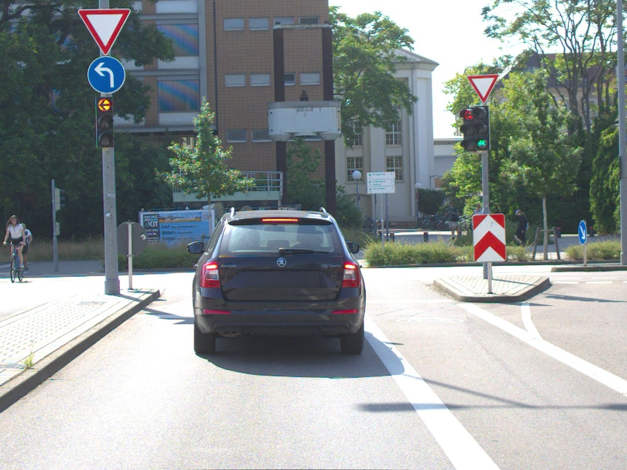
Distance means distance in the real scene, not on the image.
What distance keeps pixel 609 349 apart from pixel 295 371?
3870mm

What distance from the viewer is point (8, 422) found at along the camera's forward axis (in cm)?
920

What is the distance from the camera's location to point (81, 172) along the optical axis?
60.1 metres

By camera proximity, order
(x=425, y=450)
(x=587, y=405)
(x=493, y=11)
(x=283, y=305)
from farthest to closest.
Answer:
(x=493, y=11) → (x=283, y=305) → (x=587, y=405) → (x=425, y=450)

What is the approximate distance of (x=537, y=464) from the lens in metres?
7.95

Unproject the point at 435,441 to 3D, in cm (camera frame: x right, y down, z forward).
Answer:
(79, 133, 870)

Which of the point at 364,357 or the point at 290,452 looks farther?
the point at 364,357

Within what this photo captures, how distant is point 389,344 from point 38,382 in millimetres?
4924

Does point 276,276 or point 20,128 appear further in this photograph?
point 20,128

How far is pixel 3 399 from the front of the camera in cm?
970

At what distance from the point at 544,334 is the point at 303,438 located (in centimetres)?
765

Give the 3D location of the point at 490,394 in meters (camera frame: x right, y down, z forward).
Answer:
(1.44, 1.29, 10.98)

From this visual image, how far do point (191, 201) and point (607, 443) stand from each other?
170 feet

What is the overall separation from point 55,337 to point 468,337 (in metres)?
4.75

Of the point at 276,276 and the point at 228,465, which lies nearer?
the point at 228,465

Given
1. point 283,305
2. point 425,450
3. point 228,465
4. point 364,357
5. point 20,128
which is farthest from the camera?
point 20,128

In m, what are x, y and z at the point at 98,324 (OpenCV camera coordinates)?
(-2.53, 1.04, 15.72)

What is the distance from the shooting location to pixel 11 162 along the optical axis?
5851 centimetres

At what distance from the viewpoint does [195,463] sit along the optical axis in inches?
309

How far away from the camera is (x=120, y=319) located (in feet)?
53.6

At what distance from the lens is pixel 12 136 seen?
59.0 meters

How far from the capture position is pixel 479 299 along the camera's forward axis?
21.1m

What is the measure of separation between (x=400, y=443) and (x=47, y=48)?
2046 inches
